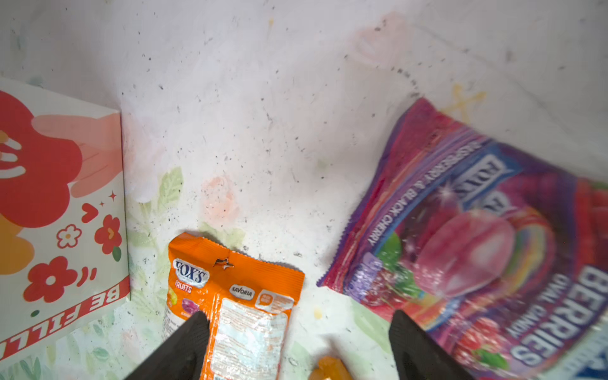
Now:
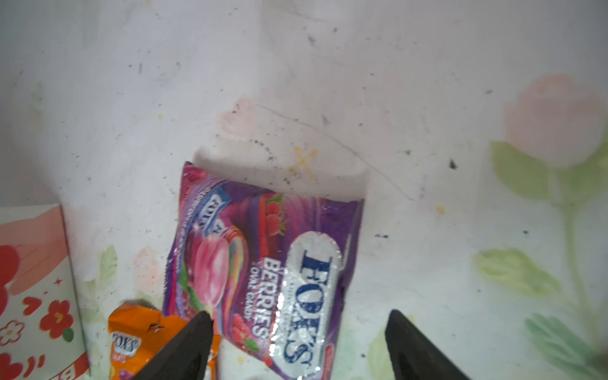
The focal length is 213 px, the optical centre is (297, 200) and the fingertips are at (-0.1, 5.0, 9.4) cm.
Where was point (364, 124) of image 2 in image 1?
[566, 68]
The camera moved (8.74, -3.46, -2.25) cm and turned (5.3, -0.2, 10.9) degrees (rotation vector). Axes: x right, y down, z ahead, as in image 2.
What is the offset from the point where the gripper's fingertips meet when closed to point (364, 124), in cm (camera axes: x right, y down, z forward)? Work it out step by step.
Same point in image 1: (566, 68)
Lens distortion: small
Corrected for the turn = (566, 68) rotated by (-5.3, 0.2, -10.9) degrees = (525, 49)
Disparity in x = 525 − 364 = 161 px
Pixels from centre = 525 − 297 = 228 px
Depth = (focal length × move right − pixels from centre × move ahead) / disparity = (213 × 8.74 − 228 × (-2.25)) / 161 = (1861.62 − (-513)) / 161 = 2374.62 / 161 = 14.7 cm
Right of the camera ≈ 4.6 cm
Down from the camera ≈ -5.0 cm
From the fingertips = (right, down, depth) − fingertips = (4.6, -5.0, 14.7) − (-0.1, 5.0, 9.4) = (4.7, -10.0, 5.3) cm
Is that point where the fingertips would close? no
